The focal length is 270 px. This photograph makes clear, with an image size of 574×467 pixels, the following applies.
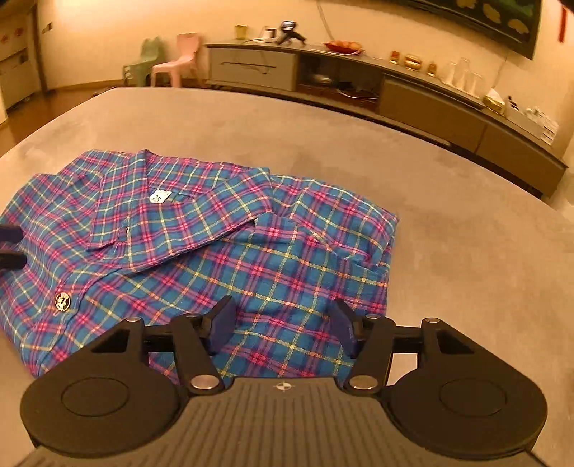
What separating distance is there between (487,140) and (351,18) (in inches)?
41.56

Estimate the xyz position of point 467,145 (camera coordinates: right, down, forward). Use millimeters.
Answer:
(912, -515, 1086)

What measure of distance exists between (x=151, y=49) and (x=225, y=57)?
3.684ft

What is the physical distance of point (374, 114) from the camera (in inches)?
47.45

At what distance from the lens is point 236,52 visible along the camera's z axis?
1261 millimetres

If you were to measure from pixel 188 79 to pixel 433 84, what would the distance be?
1.829m

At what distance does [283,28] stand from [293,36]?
0.246 ft

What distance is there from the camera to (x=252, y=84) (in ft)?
4.493

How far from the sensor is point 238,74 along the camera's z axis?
1.358 m

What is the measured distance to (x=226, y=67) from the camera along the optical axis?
1.348 metres

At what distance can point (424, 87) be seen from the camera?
3.442 ft

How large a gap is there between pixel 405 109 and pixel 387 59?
45.9cm

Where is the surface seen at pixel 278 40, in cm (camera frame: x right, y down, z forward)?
(-6.6, -118.5, 121.6)

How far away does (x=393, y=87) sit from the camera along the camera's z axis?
42.68 inches

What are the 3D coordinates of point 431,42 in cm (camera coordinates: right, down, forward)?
(82.2, -118.2, 105.8)

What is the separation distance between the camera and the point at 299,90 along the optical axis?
131.0 cm

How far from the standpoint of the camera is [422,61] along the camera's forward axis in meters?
1.165
